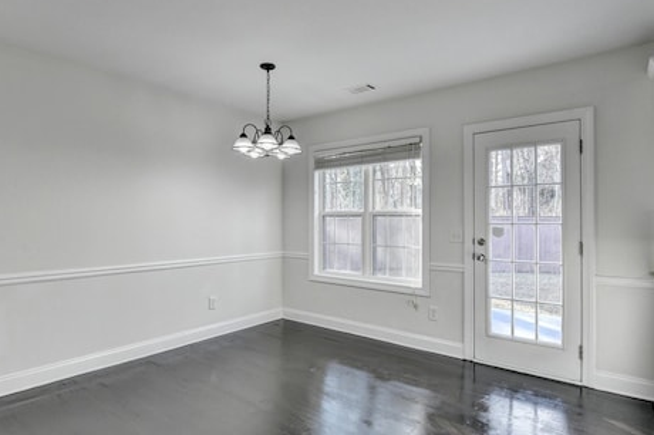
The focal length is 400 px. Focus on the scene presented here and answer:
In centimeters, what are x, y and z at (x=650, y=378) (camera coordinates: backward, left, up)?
(-287, -233, -116)

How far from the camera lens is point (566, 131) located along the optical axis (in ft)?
10.5

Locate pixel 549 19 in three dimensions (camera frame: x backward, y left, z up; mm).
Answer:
(-2567, -1437, 1280)

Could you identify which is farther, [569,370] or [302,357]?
[302,357]

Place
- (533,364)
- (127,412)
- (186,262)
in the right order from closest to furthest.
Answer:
(127,412) → (533,364) → (186,262)

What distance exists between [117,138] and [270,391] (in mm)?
2590

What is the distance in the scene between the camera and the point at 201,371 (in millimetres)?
3491

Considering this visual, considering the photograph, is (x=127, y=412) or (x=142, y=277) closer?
(x=127, y=412)

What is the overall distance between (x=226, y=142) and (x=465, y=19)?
9.58ft

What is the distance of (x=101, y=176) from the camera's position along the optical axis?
3599 millimetres

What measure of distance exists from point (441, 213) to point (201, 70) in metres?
2.57

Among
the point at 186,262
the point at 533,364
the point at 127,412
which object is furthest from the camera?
the point at 186,262

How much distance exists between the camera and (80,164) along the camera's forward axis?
3468mm

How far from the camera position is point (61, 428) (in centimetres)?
257

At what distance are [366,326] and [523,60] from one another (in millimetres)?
2996

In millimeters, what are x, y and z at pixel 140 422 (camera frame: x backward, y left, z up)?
(-2641, 1201, -1322)

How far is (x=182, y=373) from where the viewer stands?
3.47 meters

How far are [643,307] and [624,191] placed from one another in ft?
2.84

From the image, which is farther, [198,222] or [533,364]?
[198,222]

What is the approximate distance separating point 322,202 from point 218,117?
1565mm

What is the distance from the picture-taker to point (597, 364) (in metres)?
3.08

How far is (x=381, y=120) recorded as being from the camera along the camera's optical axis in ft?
14.4

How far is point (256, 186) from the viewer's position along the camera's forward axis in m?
4.99
